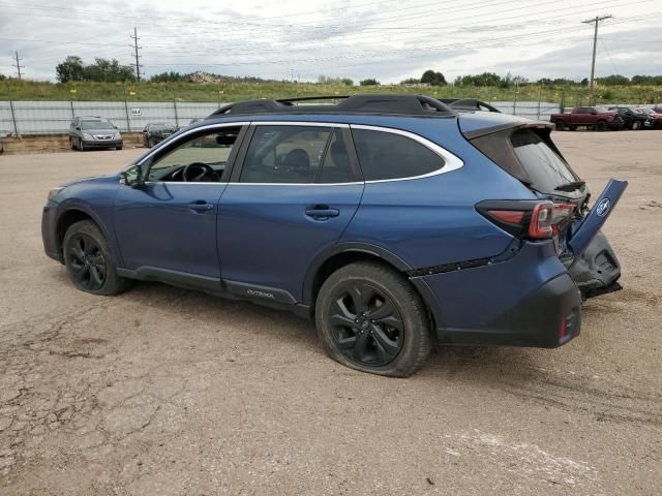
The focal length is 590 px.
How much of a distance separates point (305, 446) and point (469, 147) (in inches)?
74.3

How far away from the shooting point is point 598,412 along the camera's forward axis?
3.30 metres

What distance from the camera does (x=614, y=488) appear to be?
8.66 ft

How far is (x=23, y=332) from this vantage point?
14.7 feet

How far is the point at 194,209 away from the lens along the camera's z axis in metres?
4.36

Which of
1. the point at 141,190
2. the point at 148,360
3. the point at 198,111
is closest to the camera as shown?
the point at 148,360

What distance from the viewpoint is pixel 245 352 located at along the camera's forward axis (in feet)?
13.5

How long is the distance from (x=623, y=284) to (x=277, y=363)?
346 centimetres

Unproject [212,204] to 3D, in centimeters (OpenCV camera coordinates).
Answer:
(-85, -32, 427)

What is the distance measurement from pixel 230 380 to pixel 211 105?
39349mm

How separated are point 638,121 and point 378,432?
40207 millimetres

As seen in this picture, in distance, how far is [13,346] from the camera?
13.8 ft

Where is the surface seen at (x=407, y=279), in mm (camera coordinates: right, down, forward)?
(457, 189, 3557)

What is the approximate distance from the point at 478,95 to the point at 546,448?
5467 cm

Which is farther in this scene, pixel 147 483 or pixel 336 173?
pixel 336 173

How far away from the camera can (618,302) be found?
505 cm

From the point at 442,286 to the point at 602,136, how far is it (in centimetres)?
3129

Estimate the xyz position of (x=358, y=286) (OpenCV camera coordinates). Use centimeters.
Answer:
(17, 24, 368)

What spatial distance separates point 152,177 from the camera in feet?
15.8

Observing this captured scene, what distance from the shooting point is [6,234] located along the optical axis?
811 centimetres

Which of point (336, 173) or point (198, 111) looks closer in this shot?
point (336, 173)

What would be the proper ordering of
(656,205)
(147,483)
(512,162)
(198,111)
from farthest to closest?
(198,111) > (656,205) > (512,162) > (147,483)

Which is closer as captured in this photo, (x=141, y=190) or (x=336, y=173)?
(x=336, y=173)
